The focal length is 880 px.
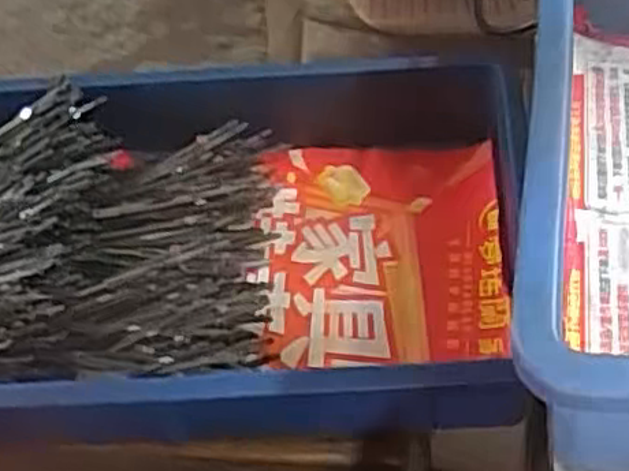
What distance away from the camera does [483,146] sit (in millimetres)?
655

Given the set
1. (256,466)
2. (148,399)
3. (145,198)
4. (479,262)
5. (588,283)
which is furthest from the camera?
(145,198)

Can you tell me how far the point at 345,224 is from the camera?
631 millimetres

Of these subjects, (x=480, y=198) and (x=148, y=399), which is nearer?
(x=148, y=399)

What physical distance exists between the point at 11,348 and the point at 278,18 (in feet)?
2.02

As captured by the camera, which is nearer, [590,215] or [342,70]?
[590,215]

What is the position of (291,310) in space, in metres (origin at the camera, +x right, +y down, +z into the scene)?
(-0.014, 0.049, 0.584)

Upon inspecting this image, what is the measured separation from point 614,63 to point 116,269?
13.74 inches

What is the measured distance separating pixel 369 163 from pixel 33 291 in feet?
0.85

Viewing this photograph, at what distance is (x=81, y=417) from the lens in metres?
0.50

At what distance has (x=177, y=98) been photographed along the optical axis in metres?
0.68

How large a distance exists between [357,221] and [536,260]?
37.6 centimetres

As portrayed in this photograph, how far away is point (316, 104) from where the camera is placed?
0.68 meters

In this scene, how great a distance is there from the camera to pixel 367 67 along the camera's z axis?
65.5cm

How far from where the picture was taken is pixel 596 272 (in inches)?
13.77

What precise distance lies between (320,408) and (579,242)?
181 mm

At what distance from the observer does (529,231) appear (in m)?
0.27

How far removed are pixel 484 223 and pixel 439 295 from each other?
2.67 inches

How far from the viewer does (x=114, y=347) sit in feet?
1.80

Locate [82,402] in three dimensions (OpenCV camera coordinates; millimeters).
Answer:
(-121, 87, 478)

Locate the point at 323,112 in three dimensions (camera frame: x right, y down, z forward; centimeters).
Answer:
(0.7, -9.6, 68.0)

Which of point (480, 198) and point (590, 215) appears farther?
point (480, 198)

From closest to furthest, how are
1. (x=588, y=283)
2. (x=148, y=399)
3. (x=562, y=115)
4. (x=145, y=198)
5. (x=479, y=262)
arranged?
1. (x=562, y=115)
2. (x=588, y=283)
3. (x=148, y=399)
4. (x=479, y=262)
5. (x=145, y=198)
